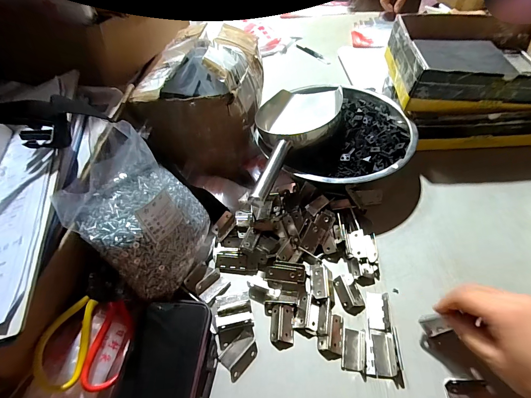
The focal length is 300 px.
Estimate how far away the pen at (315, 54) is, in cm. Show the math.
Opposite edges: (296, 44), (330, 63)
Real span across the line of sight ≈ 10.1 cm
Apparent span = √((330 − 296)² + (63 − 44)²) = 39 px
Depth = focal length × real span ÷ apparent span = 300 × 10.1 ÷ 39 = 77.7 cm
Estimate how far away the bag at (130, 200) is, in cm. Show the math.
Opposite edges: (91, 164), (198, 263)
Real span across the line of sight ≈ 17.6 cm
Apparent span = √((198 − 91)² + (263 − 164)²) = 146 px
Depth = focal length × real span ÷ apparent span = 300 × 17.6 ÷ 146 = 36.2 cm
